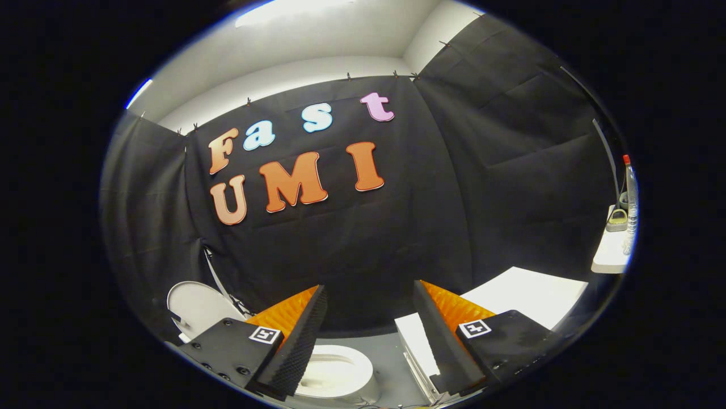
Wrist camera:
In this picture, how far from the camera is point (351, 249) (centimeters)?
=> Around 97.9 centimeters
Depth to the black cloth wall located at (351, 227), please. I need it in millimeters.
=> Around 983 millimeters
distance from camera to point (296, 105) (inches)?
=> Around 39.1 inches
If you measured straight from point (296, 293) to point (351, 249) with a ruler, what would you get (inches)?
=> Around 19.1 inches
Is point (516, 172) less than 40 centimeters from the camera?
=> Nope
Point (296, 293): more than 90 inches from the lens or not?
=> Nope
